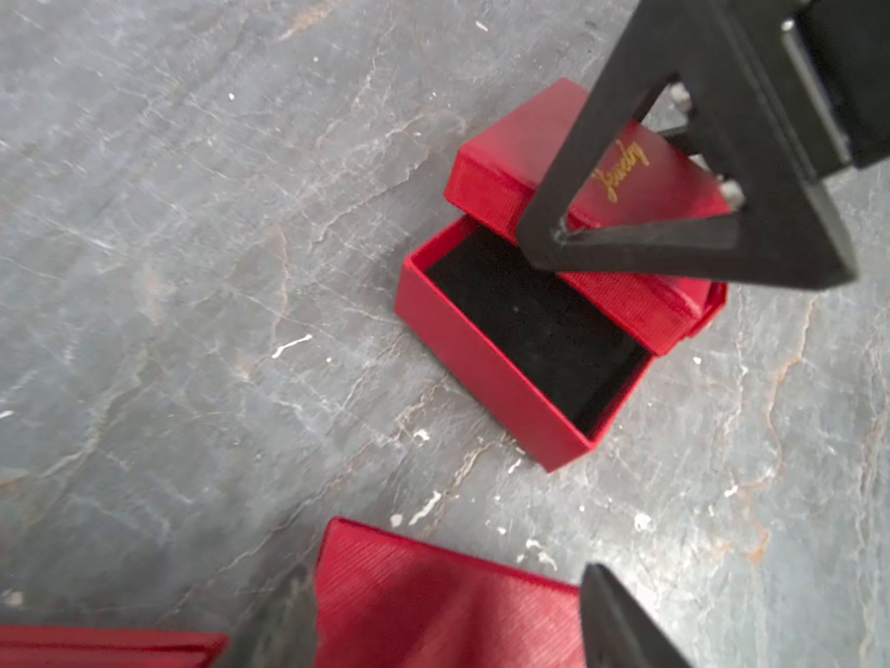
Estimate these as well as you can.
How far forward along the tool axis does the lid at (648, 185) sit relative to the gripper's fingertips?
approximately 9.7 centimeters
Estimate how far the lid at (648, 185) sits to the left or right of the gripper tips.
6.8 centimeters right
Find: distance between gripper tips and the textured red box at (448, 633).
approximately 2.9 centimeters
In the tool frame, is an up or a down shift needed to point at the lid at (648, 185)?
up
